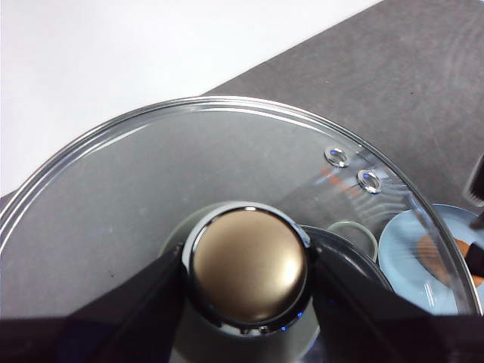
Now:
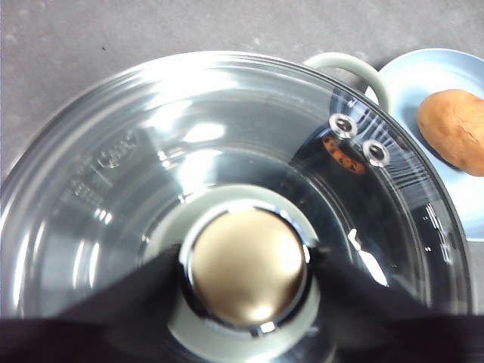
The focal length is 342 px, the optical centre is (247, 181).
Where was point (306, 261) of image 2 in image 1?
moved
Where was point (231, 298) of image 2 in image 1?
moved
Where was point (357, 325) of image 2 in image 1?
on the gripper
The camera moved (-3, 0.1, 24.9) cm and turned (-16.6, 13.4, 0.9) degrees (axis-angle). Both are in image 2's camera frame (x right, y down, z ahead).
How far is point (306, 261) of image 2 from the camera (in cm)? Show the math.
Same point in image 1: it moved, so can't triangulate
Depth by eye ~ 11.9 cm
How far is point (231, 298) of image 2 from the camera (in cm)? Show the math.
Same point in image 1: it moved, so can't triangulate
Depth by eye ~ 11.2 cm
